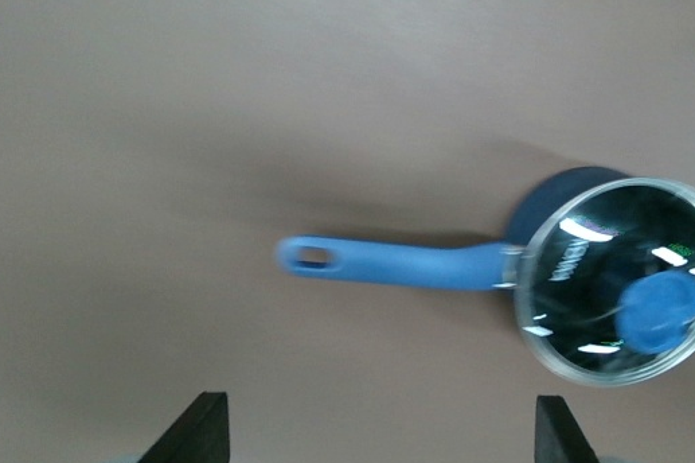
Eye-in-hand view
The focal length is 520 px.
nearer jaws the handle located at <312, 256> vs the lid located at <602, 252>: The handle
